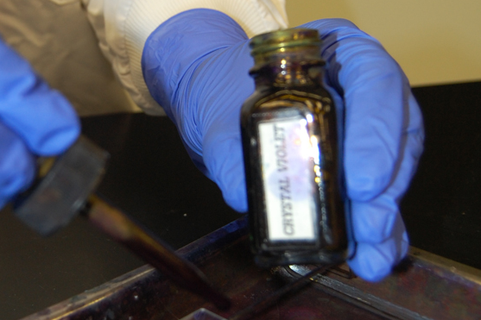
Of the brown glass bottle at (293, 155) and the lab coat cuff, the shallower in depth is the brown glass bottle.
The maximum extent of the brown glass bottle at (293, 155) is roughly 2.8 in.
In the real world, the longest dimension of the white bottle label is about 1.5 in.
